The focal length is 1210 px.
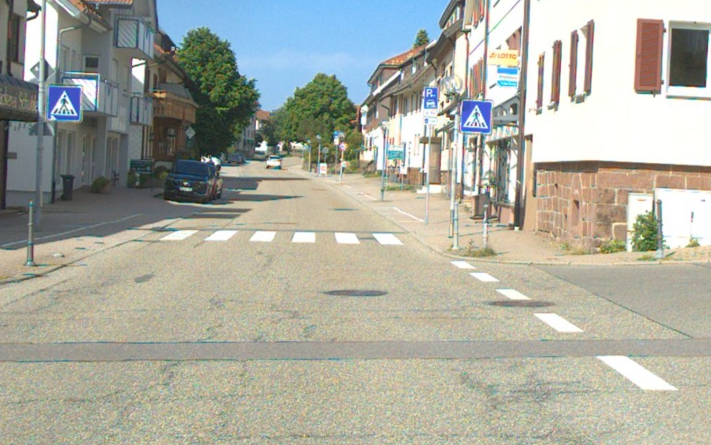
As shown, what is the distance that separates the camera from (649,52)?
2213 cm

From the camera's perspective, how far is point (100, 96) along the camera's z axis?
45241 millimetres

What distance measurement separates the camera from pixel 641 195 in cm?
2217

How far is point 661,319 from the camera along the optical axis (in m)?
12.5

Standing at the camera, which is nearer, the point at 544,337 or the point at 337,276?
the point at 544,337

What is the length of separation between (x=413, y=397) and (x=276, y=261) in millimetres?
12830

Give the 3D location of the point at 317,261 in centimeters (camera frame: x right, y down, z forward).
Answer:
(-66, 64, 2103)

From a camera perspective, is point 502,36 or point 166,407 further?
point 502,36

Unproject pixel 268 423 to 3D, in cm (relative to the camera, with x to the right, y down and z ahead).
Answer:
(-53, 116, 743)

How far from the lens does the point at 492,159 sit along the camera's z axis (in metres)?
42.3

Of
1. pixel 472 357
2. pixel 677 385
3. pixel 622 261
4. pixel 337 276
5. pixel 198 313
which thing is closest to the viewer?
pixel 677 385

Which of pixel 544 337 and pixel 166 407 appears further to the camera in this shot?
pixel 544 337

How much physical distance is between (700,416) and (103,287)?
10.5 m

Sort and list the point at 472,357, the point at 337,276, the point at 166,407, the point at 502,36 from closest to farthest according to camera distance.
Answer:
the point at 166,407
the point at 472,357
the point at 337,276
the point at 502,36

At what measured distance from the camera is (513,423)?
7361mm

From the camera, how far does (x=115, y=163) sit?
200ft

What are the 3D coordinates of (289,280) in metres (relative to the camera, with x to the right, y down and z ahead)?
(-0.93, 0.78, 17.23)

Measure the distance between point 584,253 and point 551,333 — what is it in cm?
1076

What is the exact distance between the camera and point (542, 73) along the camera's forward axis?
29.3 metres

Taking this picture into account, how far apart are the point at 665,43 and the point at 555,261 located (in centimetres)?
461

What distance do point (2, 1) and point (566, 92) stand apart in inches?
683

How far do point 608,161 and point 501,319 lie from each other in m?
10.7

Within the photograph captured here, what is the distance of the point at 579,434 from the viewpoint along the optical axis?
698cm
